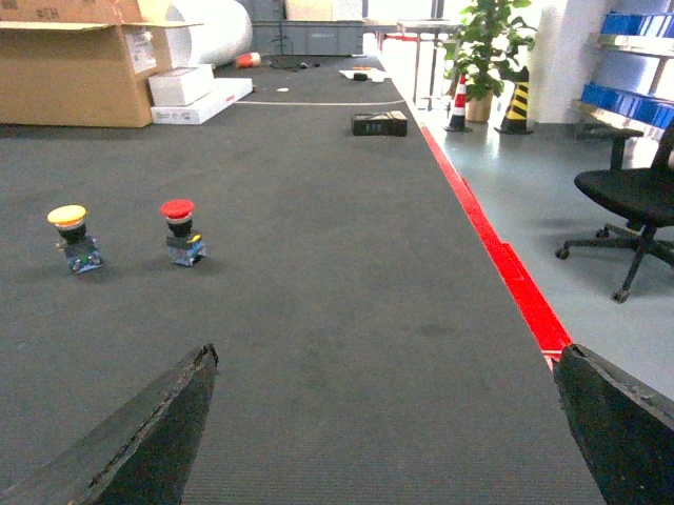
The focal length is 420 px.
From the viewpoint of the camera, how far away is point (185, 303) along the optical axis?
477mm

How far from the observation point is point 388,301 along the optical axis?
0.488 metres

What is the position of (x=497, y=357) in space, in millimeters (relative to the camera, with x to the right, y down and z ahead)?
(149, 93, 411)

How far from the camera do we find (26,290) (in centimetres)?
49.4

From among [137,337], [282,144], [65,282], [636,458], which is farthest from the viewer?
[282,144]

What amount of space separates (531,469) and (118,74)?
1225mm

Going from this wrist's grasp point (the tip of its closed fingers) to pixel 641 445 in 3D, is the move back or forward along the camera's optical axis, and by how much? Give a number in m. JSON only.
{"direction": "back", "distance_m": 0.027}

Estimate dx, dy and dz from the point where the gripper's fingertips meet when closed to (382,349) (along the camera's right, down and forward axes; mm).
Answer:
(29, 64, 317)

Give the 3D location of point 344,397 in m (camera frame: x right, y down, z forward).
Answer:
(0.001, 0.117, 0.366)

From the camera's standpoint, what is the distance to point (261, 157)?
949 mm

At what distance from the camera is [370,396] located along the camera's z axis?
0.368m

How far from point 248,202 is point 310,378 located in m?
0.432

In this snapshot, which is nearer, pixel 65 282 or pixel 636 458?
pixel 636 458

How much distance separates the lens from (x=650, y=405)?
0.251 ft

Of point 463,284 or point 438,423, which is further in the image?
point 463,284

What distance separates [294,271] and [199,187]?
1.196 ft

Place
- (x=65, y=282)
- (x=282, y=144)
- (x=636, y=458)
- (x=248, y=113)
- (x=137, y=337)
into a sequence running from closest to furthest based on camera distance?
(x=636, y=458), (x=137, y=337), (x=65, y=282), (x=282, y=144), (x=248, y=113)

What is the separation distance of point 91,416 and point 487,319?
38.7 centimetres

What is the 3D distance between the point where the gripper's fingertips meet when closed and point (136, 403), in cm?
5.3

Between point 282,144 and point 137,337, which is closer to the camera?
point 137,337

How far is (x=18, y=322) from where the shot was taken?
1.467 ft

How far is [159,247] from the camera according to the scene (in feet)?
1.919

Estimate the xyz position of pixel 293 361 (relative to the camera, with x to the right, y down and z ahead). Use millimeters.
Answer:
(-48, 94, 402)

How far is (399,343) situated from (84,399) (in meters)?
0.287

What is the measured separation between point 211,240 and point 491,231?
16.60 inches

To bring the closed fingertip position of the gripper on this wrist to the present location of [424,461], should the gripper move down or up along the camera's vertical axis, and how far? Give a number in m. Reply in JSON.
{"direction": "down", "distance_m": 0.127}

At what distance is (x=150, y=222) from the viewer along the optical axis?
0.659 meters
